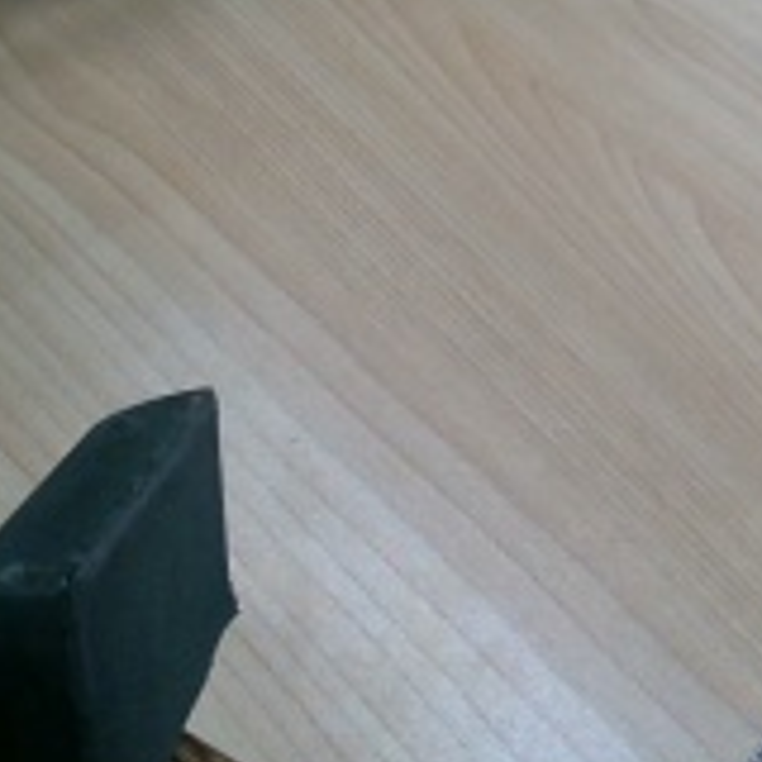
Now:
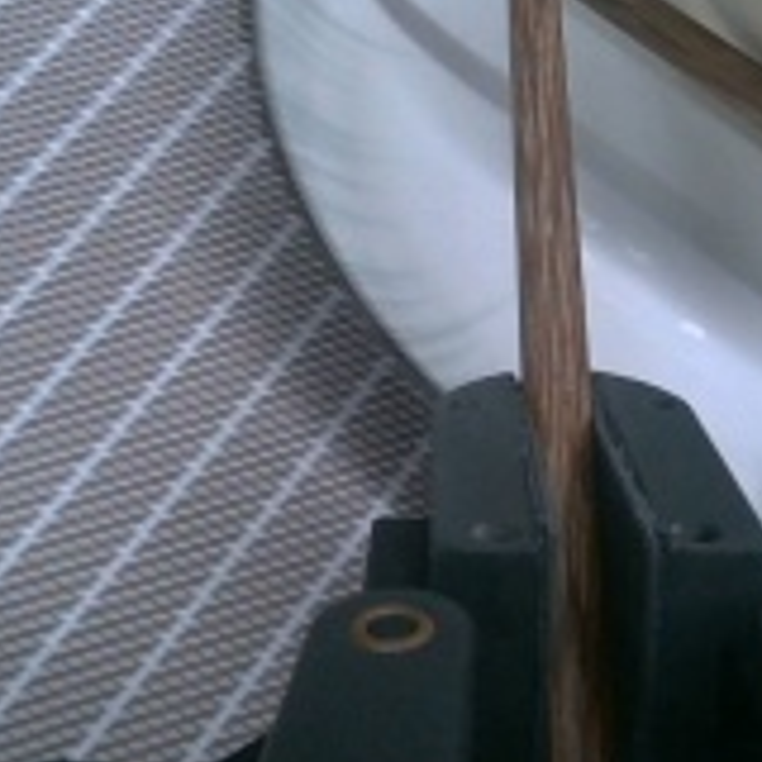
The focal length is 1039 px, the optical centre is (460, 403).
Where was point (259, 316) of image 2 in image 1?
out of view
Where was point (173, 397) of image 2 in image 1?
out of view
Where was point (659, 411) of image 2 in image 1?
on the gripper
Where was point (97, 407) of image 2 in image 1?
out of view
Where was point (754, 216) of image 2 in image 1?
out of view
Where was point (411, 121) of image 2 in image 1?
out of view
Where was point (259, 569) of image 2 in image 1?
out of view
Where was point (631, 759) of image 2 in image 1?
on the gripper
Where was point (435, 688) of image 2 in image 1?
on the gripper
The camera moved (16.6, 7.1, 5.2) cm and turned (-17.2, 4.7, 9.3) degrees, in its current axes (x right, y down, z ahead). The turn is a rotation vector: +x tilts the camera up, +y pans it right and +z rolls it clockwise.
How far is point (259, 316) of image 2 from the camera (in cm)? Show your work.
Same point in image 1: out of view, so can't triangulate
Depth ≈ 16.3 cm
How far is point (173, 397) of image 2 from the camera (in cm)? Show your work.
Same point in image 1: out of view, so can't triangulate
Depth ≈ 15.8 cm
